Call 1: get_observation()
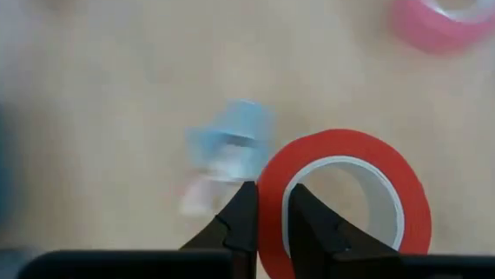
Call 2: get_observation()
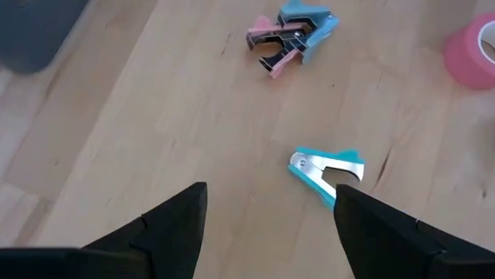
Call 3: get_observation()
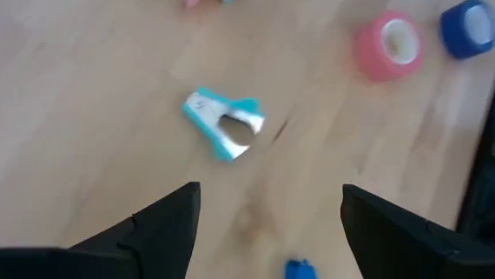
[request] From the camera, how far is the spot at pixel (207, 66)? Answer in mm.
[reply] 215
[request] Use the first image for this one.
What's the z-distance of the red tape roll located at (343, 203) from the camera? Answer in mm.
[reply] 191
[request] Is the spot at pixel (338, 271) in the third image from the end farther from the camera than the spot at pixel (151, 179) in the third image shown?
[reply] Nope.
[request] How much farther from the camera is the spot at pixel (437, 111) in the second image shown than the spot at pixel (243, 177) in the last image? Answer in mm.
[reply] 35
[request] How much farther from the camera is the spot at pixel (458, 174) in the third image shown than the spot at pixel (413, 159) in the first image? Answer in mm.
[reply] 125
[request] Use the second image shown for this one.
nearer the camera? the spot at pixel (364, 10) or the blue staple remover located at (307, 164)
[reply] blue staple remover located at (307, 164)
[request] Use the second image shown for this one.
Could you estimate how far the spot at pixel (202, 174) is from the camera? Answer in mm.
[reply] 226
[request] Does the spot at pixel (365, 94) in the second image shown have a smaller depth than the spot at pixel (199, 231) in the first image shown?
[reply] Nope.
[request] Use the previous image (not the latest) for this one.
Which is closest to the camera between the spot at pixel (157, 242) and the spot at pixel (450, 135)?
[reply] spot at pixel (157, 242)
